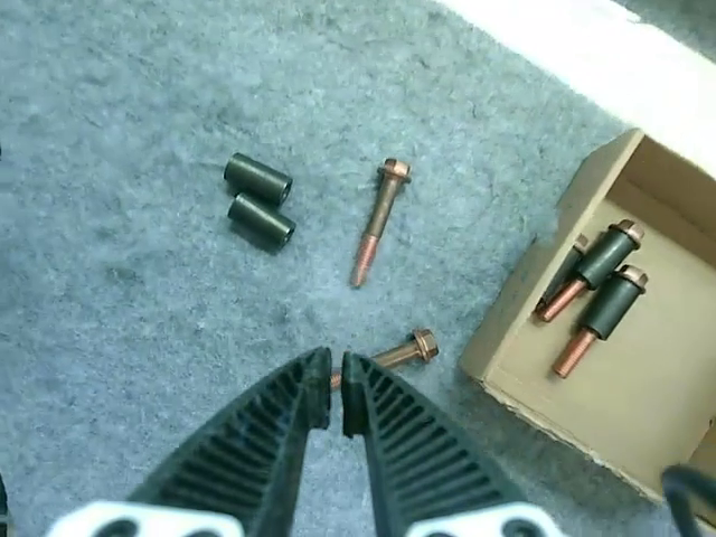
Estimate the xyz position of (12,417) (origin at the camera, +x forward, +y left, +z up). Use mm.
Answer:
(272, 194, -80)

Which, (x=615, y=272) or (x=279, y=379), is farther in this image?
(x=615, y=272)

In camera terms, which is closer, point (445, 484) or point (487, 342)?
point (445, 484)

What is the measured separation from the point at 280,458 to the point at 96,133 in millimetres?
266

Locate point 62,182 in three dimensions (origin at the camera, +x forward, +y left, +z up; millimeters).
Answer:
(285, 174, 49)

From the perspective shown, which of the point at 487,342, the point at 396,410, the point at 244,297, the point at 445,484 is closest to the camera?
the point at 445,484

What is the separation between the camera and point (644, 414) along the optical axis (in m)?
0.297

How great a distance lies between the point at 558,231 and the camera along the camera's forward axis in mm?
267

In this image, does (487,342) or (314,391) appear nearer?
(314,391)

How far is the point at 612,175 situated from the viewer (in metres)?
0.251

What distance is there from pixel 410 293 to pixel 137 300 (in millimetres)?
154

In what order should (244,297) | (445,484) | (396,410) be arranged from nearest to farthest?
1. (445,484)
2. (396,410)
3. (244,297)

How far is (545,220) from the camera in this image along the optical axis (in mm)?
302

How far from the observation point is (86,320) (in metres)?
0.280

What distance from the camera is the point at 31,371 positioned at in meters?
0.275

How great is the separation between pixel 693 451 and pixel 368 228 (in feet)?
0.760

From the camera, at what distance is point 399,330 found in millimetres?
292

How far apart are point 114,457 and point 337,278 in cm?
15.5

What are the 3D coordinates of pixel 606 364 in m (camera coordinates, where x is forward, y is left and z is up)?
(0.297, -0.138, -0.056)

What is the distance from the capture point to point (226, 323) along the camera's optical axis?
285mm

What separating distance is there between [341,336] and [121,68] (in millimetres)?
200

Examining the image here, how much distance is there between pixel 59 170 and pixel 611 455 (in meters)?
0.355

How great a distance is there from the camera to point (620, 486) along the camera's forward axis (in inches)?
11.62
